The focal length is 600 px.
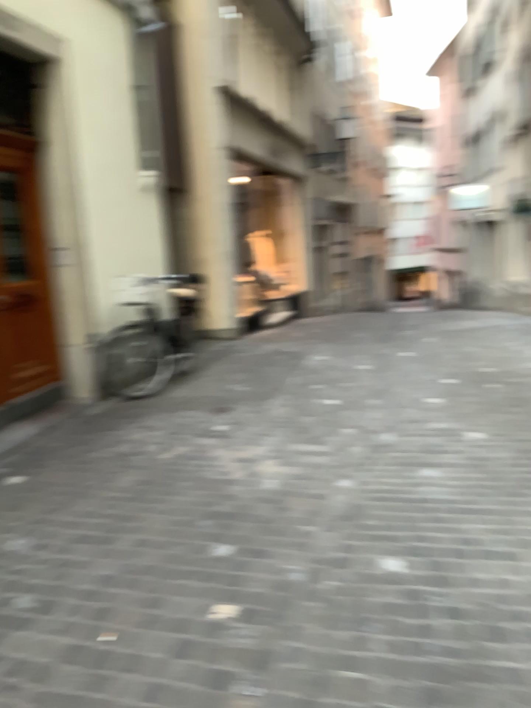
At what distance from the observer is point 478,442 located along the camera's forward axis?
12.8 feet

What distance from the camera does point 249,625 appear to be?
221cm

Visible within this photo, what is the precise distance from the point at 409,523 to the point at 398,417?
5.66 feet

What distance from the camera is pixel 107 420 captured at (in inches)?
188

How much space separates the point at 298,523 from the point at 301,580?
1.65 ft

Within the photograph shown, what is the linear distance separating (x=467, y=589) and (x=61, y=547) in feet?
5.93

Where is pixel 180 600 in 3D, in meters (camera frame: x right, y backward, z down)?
(-0.34, -2.37, 0.98)

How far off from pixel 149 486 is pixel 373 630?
1.70m

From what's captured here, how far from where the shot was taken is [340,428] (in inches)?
173

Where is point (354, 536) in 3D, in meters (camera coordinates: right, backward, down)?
(0.41, -2.80, 0.87)

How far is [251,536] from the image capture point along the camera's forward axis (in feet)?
9.32

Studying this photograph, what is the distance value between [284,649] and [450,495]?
4.74 ft

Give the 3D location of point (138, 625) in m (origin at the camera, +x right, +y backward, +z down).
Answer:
(-0.48, -2.23, 1.02)

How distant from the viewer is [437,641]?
2.06 m

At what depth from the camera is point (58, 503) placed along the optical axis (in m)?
3.27

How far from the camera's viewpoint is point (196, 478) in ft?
11.7

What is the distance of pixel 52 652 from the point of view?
6.87 feet
